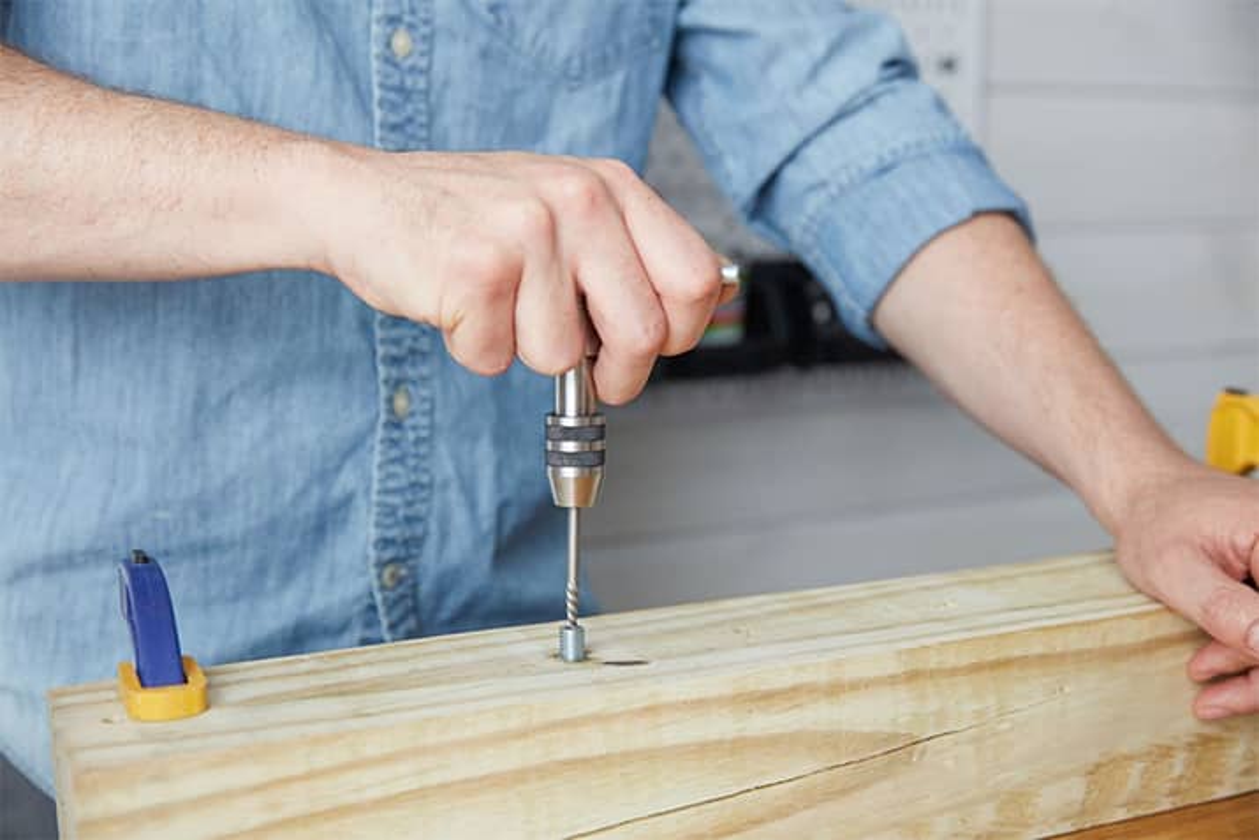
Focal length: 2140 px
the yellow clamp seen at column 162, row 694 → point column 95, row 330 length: 20.6 cm
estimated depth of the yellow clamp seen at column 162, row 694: 64.4 cm
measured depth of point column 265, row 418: 83.1 cm
